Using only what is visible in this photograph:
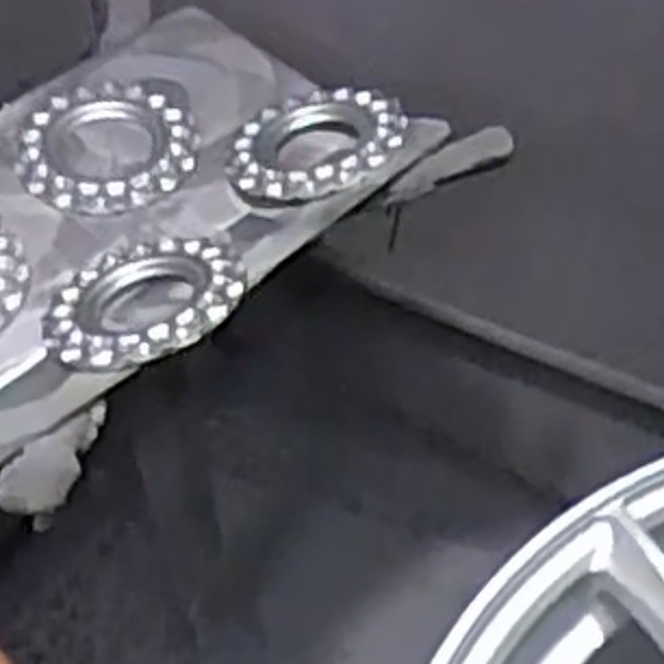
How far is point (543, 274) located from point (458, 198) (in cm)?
13.6

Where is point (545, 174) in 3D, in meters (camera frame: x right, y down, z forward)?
(0.231, -0.170, 1.310)

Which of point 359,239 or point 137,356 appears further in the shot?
point 359,239

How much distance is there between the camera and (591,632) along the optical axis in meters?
0.53

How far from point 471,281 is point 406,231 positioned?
0.324ft

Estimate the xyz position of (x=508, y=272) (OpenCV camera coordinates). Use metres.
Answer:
(0.209, -0.071, 1.436)

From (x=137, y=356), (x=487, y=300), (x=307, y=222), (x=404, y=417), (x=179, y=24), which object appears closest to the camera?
(x=137, y=356)

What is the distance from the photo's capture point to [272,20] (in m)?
1.36

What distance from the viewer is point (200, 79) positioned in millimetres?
1254

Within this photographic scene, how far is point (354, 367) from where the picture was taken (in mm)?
1635

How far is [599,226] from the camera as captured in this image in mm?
1336

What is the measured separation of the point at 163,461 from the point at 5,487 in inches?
25.87

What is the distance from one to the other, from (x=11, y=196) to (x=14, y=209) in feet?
0.05

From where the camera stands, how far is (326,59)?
1374mm

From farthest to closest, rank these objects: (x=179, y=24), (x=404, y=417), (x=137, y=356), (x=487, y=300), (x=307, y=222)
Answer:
(x=404, y=417)
(x=487, y=300)
(x=179, y=24)
(x=307, y=222)
(x=137, y=356)

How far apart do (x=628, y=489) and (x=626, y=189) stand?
0.82 m

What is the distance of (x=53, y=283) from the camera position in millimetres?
1050

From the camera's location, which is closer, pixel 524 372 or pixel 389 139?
pixel 389 139

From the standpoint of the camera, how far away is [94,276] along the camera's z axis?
40.80 inches

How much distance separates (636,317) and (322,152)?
462 mm

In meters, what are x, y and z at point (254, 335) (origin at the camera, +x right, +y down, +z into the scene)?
(-0.102, 0.004, 1.650)

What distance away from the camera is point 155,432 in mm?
1465
